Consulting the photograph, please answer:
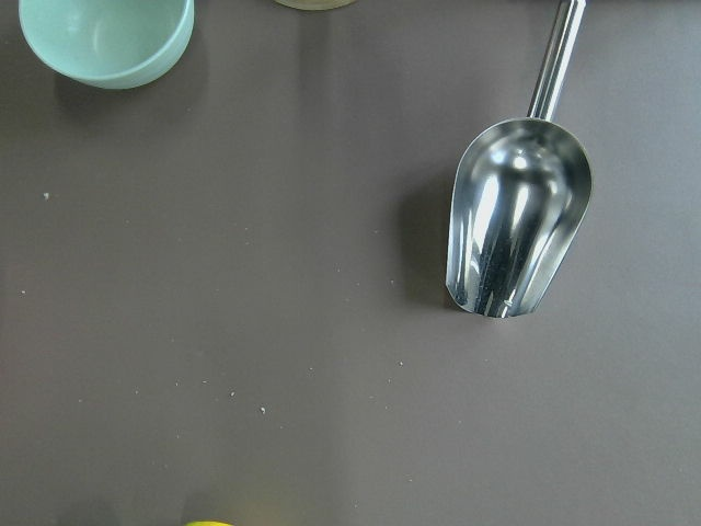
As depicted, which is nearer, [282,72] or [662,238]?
[662,238]

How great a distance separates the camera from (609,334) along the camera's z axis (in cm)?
38.3

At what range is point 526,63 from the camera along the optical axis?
41.5 cm

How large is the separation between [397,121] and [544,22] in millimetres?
148

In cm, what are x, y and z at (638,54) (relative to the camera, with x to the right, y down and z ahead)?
(23.3, -16.8, 41.0)

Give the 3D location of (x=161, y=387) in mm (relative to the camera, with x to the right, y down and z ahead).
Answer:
(-149, 99, 397)

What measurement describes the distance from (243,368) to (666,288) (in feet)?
1.083

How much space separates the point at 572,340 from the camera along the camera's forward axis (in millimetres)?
384

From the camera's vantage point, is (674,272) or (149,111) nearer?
(674,272)

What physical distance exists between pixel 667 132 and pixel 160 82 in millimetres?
417

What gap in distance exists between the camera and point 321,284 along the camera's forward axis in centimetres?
40.1

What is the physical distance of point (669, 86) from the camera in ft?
1.329

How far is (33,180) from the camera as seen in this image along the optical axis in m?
0.426

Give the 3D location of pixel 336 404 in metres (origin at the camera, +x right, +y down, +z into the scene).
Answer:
(-0.011, 0.110, 0.388)

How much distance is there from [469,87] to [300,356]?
257 mm

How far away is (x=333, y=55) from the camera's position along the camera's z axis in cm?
42.6

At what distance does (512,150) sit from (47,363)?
39.9 centimetres

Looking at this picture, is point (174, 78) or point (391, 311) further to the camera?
point (174, 78)

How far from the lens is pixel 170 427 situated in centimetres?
39.3

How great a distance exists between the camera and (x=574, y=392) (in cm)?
37.9
